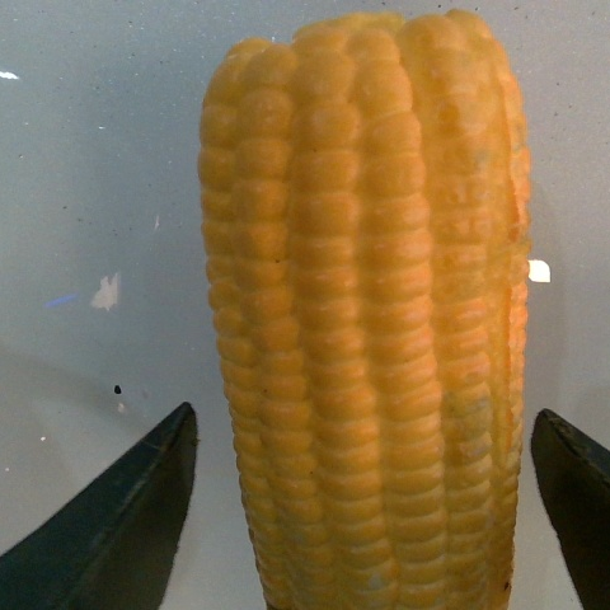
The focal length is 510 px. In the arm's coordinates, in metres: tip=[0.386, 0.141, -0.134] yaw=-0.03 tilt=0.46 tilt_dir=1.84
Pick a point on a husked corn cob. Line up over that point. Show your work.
Husked corn cob: pixel (367, 318)
Where the gripper would land: (362, 424)
Error right in the image ≈ 0.002 m
Error up in the image ≈ 0.025 m
Image right, in the arm's axes = (cos(yaw), sin(yaw)) = (cos(-0.03), sin(-0.03)) = (1.000, -0.030)
Image up, in the arm's axes = (-sin(yaw), cos(yaw)) = (0.030, 1.000)
Move = error right × image right + error up × image up = 0.002 × (1.000, -0.030) + 0.025 × (0.030, 1.000) = (0.003, 0.025) m
New position = tip + move = (0.386, 0.141) + (0.003, 0.025) = (0.389, 0.166) m
Distance to move = √(0.003² + 0.025²) = 0.025 m
Already lined up (within 0.02 m)? 0.025 ≥ 0.02, so no
